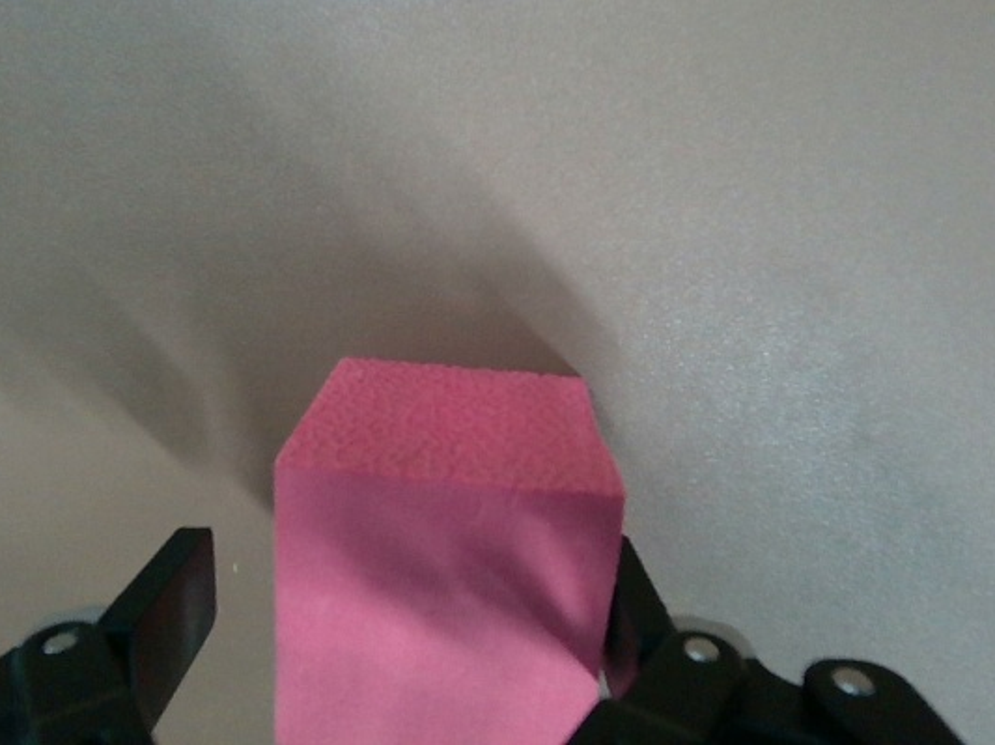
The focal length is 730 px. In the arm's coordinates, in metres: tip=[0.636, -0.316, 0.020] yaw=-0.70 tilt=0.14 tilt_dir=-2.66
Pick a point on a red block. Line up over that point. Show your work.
Red block: pixel (443, 587)
Going straight down, the gripper lands at: (402, 578)
Error right in the image ≈ 0.012 m
Error up in the image ≈ 0.022 m
Image right, in the arm's axes = (cos(yaw), sin(yaw)) = (cos(-0.70), sin(-0.70)) = (0.765, -0.644)
Image up, in the arm's axes = (-sin(yaw), cos(yaw)) = (0.644, 0.765)
Move = error right × image right + error up × image up = 0.012 × (0.765, -0.644) + 0.022 × (0.644, 0.765) = (0.023, 0.009) m
New position = tip + move = (0.636, -0.316) + (0.023, 0.009) = (0.659, -0.307) m
Length of the move = √(0.023² + 0.009²) = 0.025 m
Lined up to begin with (within 0.02 m)? 0.025 ≥ 0.02, so no
